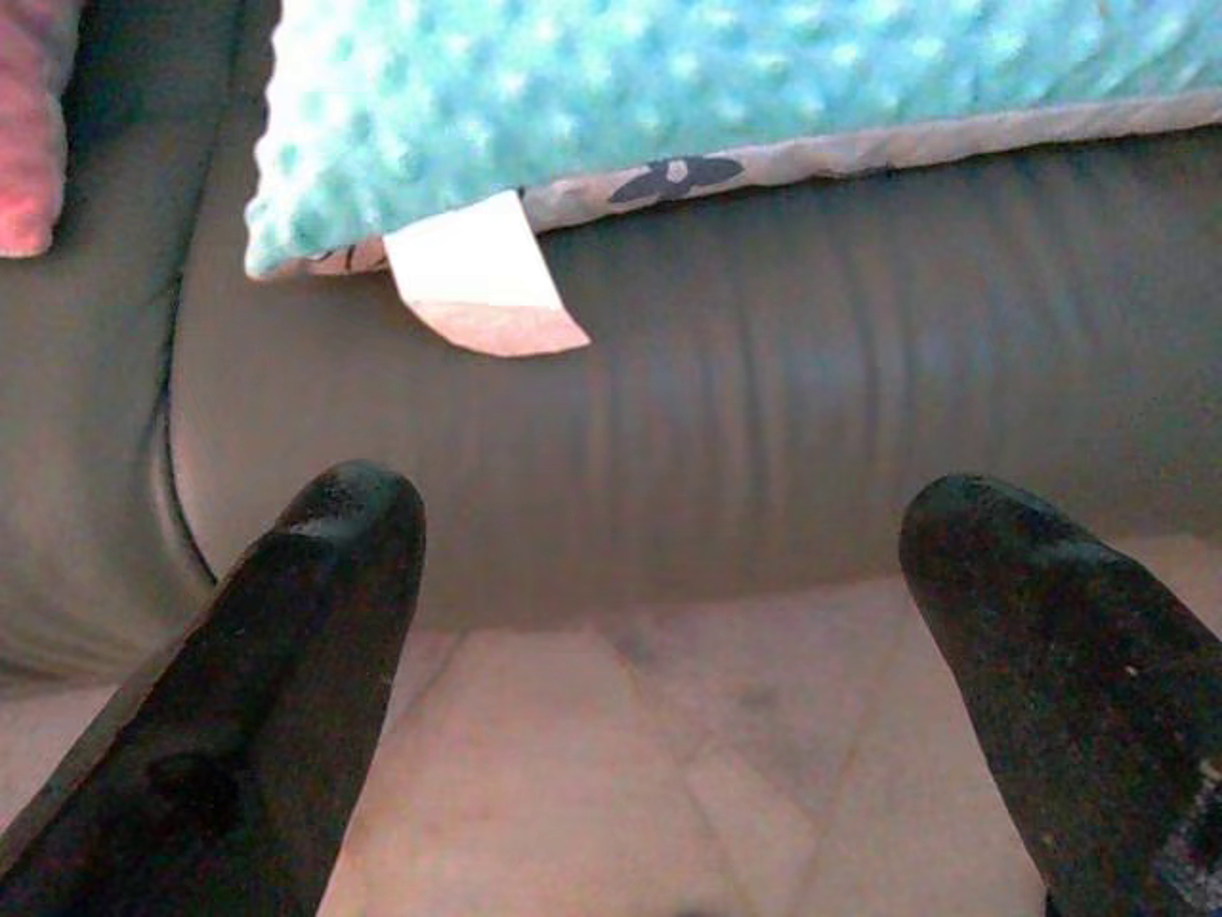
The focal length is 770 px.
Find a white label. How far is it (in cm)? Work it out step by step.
Location: (484, 279)
Endpoints: (443, 215), (513, 355)
Size in pixels = sqrt((513 - 443)**2 + (355 - 215)**2) = 157 px
Real size ~ 4.9 cm
Distance = focal length * real size / size in pixels = 770 * 4.9 / 157 = 24.0 cm
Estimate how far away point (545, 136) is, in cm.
23.2
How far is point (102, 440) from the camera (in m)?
0.272
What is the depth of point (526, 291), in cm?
23.9
